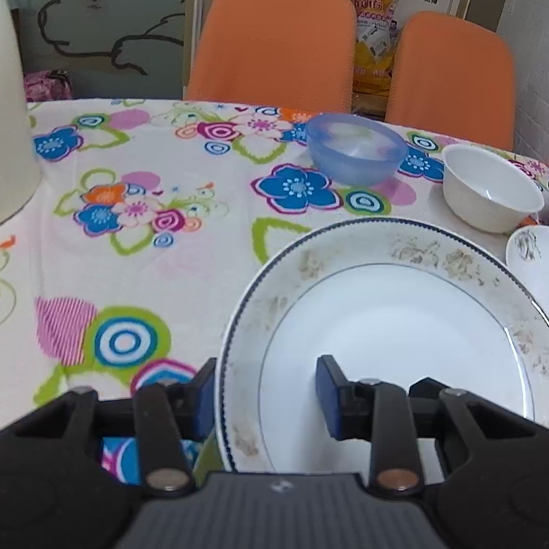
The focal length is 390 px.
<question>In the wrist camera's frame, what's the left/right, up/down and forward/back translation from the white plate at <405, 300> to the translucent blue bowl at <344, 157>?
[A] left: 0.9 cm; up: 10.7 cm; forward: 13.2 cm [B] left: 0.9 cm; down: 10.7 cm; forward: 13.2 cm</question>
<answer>[A]</answer>
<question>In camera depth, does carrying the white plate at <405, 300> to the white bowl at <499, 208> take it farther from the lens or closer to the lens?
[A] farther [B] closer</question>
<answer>[A]</answer>
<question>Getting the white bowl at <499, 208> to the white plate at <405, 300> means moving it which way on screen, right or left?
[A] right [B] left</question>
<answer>[B]</answer>
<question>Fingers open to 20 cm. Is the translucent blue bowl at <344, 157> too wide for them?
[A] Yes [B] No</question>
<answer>[B]</answer>
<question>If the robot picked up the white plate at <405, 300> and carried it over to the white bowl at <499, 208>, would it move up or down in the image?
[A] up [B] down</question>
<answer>[A]</answer>
